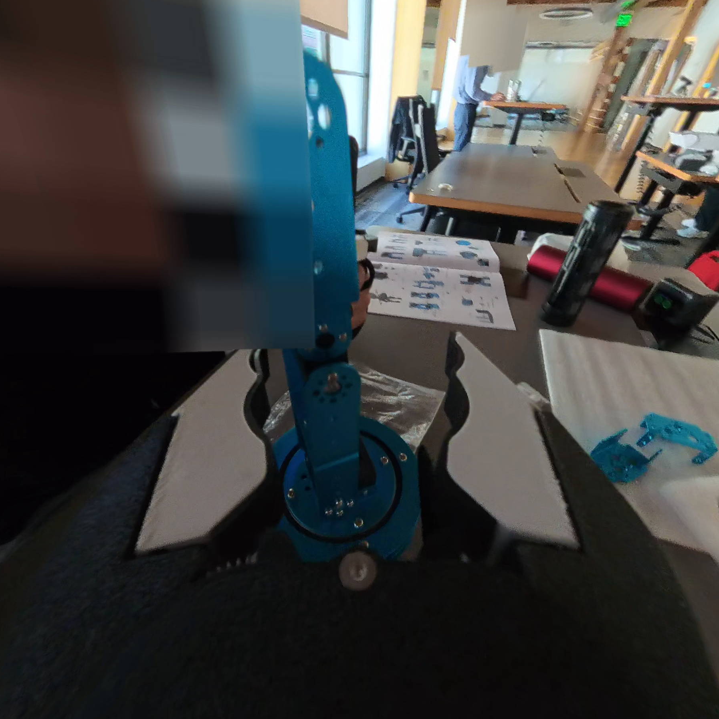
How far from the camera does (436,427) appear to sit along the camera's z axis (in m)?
0.363

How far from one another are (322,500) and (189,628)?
15.1cm

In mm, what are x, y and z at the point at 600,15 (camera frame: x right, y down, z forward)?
(3660, -5211, 4936)

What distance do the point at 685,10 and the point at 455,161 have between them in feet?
21.064

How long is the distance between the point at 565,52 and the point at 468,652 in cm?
760.0

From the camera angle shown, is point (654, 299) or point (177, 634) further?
point (654, 299)

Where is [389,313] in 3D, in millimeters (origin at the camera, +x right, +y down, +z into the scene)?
(52, -79, 552)

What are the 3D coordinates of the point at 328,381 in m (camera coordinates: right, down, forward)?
(-0.012, 0.009, 0.129)

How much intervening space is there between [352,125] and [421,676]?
5.209 meters

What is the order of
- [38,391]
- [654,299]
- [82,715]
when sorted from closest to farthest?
[82,715] → [38,391] → [654,299]

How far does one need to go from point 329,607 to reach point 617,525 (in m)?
0.056

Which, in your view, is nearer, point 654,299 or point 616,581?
point 616,581

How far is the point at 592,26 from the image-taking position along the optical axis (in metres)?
4.978

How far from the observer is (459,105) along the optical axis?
326.3 cm

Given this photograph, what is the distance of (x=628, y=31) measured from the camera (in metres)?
4.940

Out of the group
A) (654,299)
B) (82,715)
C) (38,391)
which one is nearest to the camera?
(82,715)

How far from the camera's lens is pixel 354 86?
397.7 cm

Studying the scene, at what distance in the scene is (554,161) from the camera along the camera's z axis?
6.054 ft

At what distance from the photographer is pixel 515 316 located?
551 millimetres

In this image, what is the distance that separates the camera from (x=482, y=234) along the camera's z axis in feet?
4.912

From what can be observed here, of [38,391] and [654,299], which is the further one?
[654,299]

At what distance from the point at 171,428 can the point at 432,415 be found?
1.071ft

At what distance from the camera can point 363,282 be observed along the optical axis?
11.41 inches
